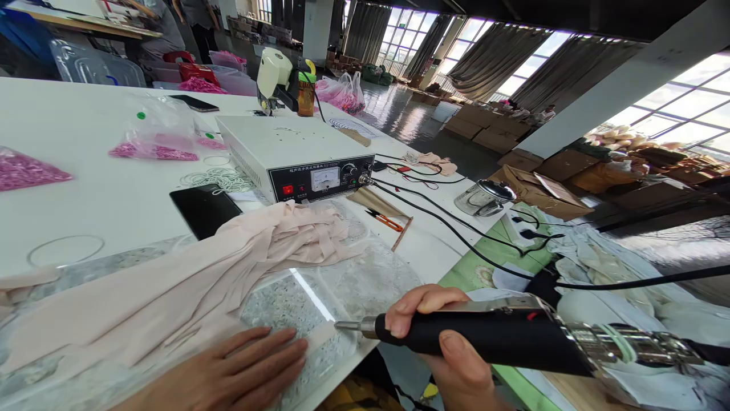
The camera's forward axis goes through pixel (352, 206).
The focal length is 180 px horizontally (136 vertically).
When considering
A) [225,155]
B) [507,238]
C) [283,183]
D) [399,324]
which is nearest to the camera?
[399,324]

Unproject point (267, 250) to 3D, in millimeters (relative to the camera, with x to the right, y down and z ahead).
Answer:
(-117, 81, 248)

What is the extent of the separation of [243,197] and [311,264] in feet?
0.77

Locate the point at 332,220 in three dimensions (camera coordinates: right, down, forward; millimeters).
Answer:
(-39, 37, 354)

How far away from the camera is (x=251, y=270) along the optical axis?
0.782ft

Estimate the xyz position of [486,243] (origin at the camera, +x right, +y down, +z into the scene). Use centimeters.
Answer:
(42.6, 15.8, 56.6)

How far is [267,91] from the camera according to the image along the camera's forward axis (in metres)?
0.61

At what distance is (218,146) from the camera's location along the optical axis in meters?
0.48

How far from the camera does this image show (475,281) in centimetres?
43.8

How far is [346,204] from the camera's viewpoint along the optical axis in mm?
422

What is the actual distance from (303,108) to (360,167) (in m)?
0.62

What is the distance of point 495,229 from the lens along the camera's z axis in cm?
63.9

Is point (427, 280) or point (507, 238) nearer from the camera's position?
point (427, 280)

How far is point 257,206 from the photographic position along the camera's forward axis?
0.36 meters

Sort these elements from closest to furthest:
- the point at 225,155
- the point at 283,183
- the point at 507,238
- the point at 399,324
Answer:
the point at 399,324, the point at 283,183, the point at 225,155, the point at 507,238

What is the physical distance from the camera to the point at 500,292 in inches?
16.47

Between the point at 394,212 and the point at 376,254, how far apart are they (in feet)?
0.52

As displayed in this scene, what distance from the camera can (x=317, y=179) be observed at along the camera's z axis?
0.35 metres

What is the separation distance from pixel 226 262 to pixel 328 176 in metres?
0.25

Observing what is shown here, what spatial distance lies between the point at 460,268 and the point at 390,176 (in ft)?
1.30

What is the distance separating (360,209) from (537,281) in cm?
53.0

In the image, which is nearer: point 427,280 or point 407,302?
point 407,302
